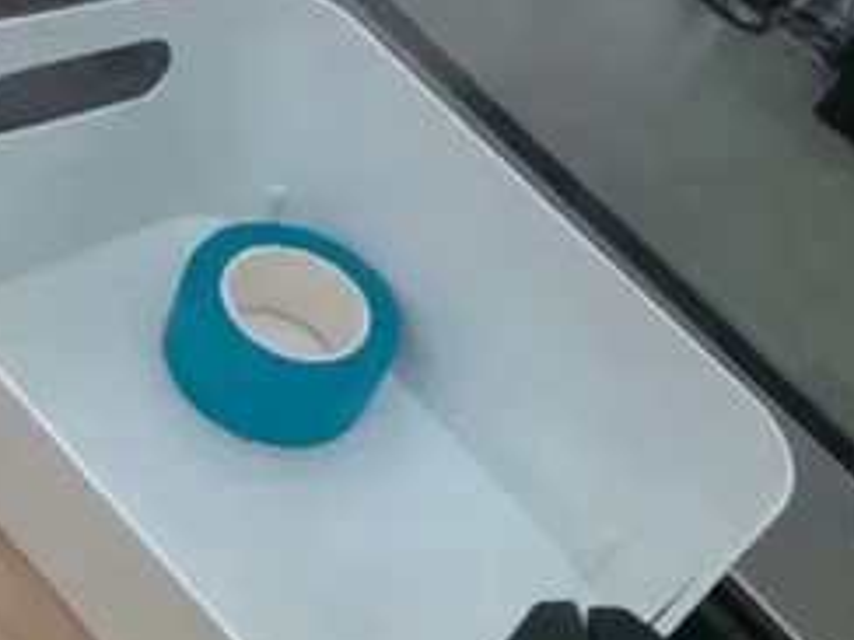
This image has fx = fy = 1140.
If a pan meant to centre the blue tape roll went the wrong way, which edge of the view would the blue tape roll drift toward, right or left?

left

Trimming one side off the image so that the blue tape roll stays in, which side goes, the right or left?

right

